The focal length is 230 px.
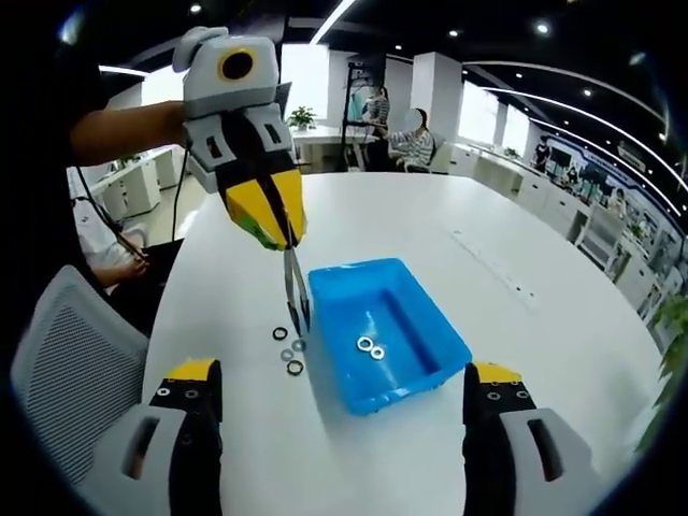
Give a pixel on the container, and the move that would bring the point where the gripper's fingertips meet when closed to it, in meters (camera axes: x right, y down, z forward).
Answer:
[414, 339], offset (0.078, 0.028, 0.124)

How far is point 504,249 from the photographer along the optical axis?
1.450ft

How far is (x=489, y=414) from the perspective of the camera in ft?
0.182

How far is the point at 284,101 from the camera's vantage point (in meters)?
0.678

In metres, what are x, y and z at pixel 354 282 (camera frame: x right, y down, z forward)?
(0.012, 0.024, 0.292)

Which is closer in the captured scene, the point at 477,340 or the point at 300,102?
the point at 477,340

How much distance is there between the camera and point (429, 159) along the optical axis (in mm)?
1956

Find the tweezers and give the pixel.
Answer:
(296, 288)

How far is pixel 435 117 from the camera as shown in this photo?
330.5 centimetres

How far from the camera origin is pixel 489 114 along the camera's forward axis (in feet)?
11.906

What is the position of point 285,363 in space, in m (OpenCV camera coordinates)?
(-0.064, 0.107, 0.220)

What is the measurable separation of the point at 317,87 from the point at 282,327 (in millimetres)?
4355

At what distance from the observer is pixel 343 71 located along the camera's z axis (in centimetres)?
303.3

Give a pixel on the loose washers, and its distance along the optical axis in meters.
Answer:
[287, 353], 0.231 meters

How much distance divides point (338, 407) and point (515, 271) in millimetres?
424

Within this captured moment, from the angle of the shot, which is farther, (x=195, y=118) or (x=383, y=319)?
(x=383, y=319)

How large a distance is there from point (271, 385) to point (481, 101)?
19.107 ft

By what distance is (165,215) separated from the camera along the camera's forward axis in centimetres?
214.5

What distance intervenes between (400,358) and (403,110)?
181.33 inches

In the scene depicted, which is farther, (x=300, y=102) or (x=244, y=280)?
(x=300, y=102)
